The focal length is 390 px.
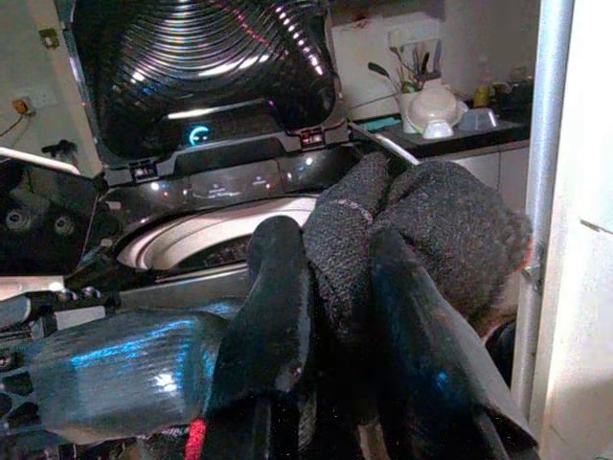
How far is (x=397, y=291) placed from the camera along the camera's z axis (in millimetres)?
70

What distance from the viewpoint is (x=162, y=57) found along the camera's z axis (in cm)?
63.7

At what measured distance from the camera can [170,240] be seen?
0.784 m

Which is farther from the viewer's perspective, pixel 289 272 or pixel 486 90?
pixel 486 90

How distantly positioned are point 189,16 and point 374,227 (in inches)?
25.49

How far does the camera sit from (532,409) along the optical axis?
43.8 cm

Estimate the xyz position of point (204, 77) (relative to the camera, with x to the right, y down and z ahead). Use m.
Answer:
(-0.167, -0.245, 0.649)

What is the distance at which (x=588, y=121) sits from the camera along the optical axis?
11.53 inches

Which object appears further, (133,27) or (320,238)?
(133,27)

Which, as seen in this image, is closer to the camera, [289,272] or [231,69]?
[289,272]

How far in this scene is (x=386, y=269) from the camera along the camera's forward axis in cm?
7.7

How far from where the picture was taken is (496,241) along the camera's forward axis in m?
0.103

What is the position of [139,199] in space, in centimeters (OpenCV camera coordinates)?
(-31.9, -4.7, 75.2)

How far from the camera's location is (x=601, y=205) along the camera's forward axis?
29.8cm

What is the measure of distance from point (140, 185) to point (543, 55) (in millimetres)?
667

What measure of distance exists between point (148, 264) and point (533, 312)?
59.4 centimetres

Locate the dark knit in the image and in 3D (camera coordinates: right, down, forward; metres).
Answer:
(421, 230), at (0.029, 0.002, 0.097)

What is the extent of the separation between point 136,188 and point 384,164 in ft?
2.331
